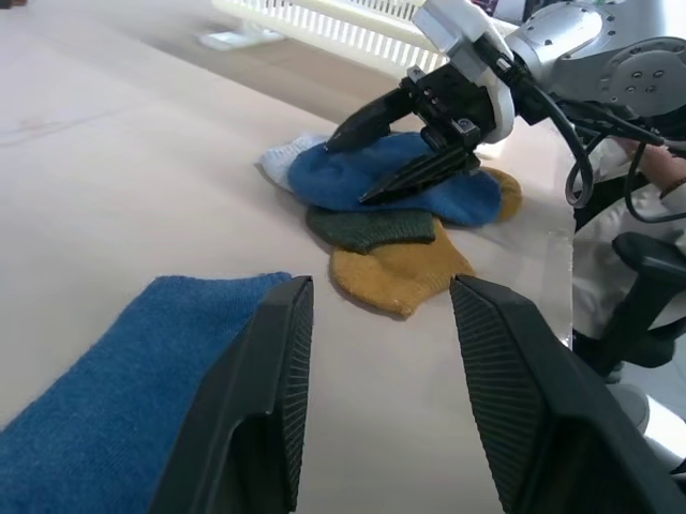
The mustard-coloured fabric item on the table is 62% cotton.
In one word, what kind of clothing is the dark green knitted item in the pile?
Sock
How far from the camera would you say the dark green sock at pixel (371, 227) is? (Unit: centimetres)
around 27.7 cm
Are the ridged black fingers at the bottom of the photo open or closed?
Open
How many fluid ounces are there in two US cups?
16 fluid ounces
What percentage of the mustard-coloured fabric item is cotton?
62%
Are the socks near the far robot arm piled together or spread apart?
Piled together
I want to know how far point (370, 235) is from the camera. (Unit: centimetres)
around 27.0 cm
